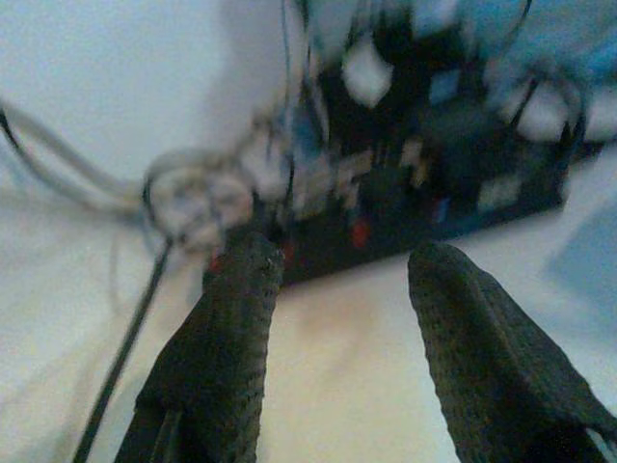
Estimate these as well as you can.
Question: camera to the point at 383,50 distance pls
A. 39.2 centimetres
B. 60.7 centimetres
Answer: A

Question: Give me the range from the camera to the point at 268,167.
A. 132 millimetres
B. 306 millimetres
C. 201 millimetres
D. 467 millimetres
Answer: D

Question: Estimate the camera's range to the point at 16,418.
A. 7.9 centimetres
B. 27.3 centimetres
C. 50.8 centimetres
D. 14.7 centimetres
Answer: B

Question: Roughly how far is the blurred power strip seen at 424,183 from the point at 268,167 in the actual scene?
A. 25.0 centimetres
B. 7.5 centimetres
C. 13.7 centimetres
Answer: A

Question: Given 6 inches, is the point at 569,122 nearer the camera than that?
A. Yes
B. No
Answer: B

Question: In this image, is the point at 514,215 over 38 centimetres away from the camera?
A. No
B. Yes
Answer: A

